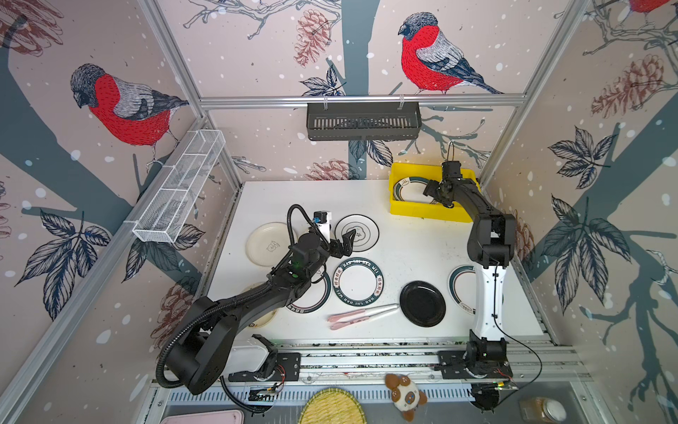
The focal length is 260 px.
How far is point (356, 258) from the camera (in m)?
0.968
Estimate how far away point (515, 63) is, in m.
0.884
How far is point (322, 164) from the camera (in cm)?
123.1
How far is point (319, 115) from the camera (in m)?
0.982
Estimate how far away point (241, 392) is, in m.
0.709
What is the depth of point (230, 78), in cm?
92.5
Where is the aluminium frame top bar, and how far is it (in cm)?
(304, 104), 94.2 cm
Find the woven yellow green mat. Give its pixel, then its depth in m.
(328, 401), 0.681 m
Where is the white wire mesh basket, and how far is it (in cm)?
(180, 181), 82.2 cm
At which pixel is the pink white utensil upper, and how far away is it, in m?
(331, 318), 0.818 m
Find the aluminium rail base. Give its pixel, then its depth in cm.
(363, 367), 75.5 cm
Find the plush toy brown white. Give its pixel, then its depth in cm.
(405, 395), 67.1 cm
